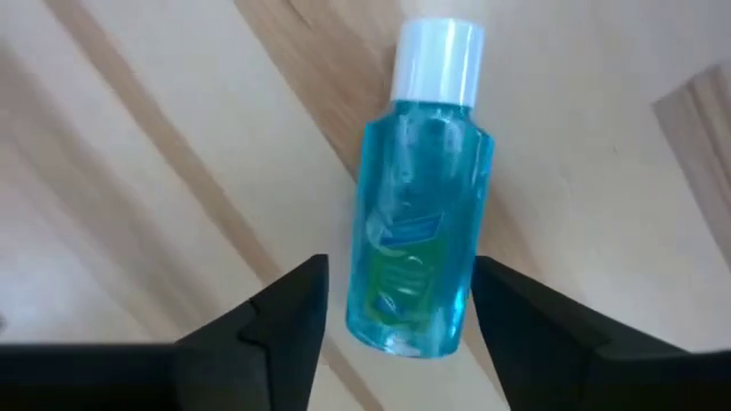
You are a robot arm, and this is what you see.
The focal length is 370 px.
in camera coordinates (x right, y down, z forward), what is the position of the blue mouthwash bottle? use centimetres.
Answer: (1.5, -1.4, 9.2)
